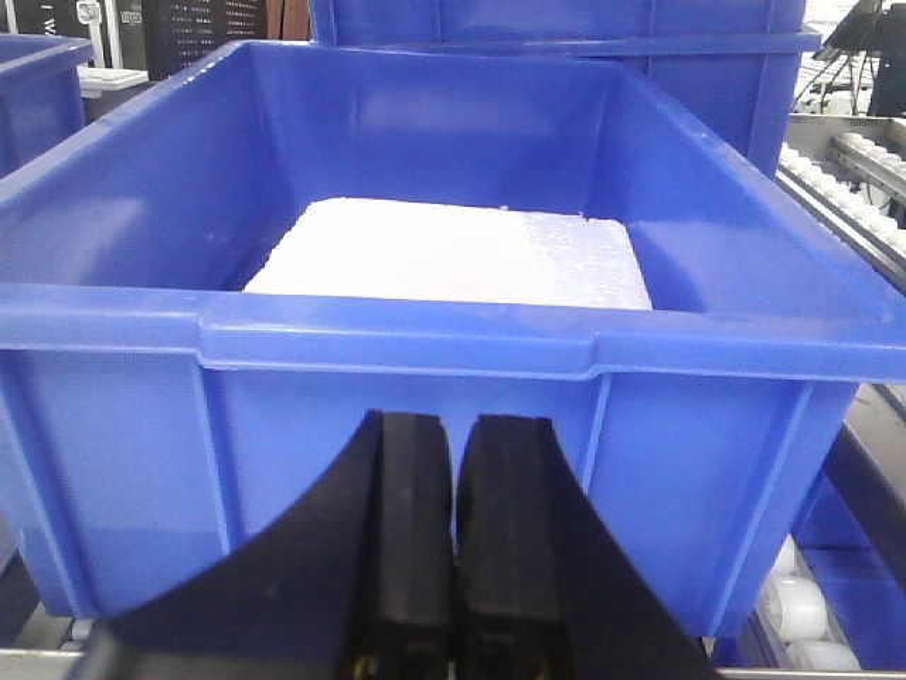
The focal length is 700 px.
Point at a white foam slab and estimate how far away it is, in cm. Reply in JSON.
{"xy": [453, 255], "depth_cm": 48.6}
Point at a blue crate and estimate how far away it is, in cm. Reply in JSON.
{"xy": [425, 184], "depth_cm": 67.3}
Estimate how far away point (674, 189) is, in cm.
43.6
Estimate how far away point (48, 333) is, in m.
0.215
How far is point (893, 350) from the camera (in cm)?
21.6
